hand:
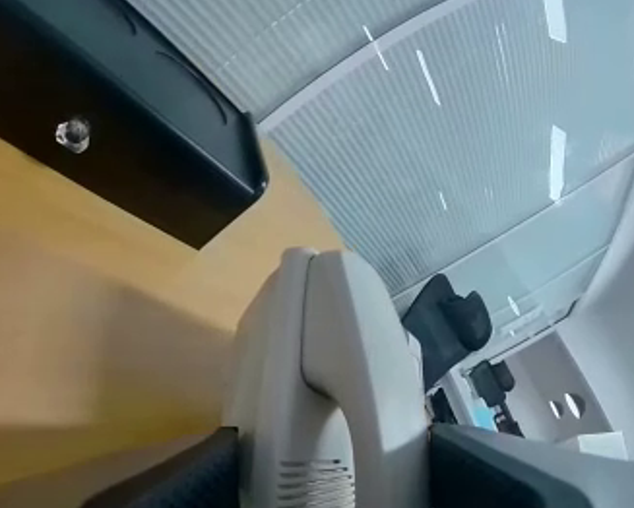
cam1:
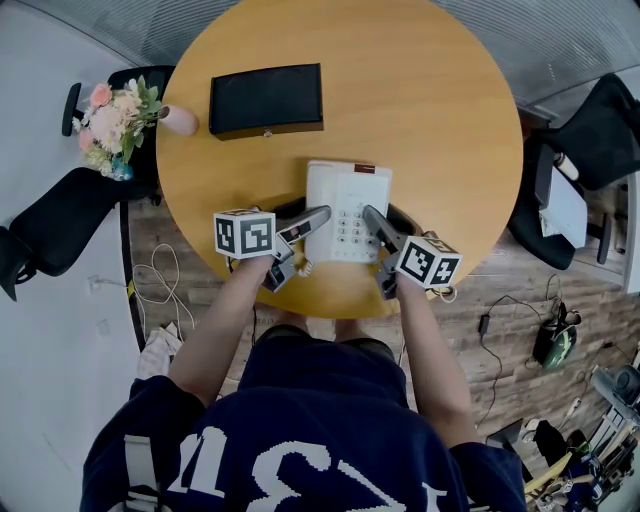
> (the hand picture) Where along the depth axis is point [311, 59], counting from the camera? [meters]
0.658
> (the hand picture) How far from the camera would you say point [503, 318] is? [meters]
2.347
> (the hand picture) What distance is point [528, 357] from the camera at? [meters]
4.005
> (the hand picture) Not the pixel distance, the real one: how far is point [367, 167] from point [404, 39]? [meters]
0.387
